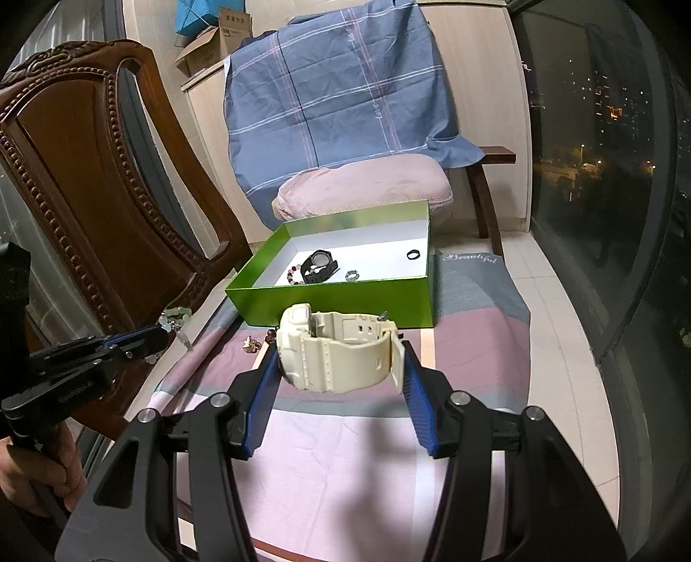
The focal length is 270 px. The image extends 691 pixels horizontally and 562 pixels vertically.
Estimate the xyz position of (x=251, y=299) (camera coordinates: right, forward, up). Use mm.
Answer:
(-122, 345, -25)

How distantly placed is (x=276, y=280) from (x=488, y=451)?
446mm

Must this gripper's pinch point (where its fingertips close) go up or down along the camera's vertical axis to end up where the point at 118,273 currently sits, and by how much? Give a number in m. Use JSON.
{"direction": "up", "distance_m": 0.046}

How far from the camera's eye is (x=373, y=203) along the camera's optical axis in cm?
44.8

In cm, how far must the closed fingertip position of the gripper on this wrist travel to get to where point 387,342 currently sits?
2.5

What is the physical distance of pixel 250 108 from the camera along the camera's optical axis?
3.058ft

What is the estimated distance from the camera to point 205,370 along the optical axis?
326 mm

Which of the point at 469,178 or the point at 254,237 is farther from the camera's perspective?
the point at 254,237

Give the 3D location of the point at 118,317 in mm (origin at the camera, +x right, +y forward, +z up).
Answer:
(-278, 240, -46)

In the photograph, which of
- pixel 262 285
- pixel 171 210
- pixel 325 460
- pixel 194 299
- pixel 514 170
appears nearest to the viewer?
pixel 325 460

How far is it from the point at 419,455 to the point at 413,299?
15.4 centimetres

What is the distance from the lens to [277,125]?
0.958 metres

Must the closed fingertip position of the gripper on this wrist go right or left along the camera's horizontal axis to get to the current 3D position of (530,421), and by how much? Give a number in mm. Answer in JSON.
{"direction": "right", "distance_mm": 57}

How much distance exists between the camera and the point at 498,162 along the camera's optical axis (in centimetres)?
72.8

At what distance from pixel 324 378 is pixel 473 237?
1221 mm

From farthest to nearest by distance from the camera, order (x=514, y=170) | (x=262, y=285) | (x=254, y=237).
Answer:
(x=254, y=237) > (x=514, y=170) > (x=262, y=285)

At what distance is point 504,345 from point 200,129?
1548 mm

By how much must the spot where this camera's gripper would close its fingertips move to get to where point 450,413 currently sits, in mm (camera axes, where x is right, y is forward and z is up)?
(32, -60, -4)

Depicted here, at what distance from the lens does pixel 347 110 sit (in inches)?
35.30

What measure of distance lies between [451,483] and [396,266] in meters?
0.368

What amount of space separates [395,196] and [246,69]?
1013 mm

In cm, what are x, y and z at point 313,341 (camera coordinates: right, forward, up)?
(-1.2, 10.6, -2.5)

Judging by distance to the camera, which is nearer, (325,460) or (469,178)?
(325,460)

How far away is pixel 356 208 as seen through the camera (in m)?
0.456

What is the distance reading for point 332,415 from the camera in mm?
238

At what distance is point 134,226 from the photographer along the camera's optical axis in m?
0.277
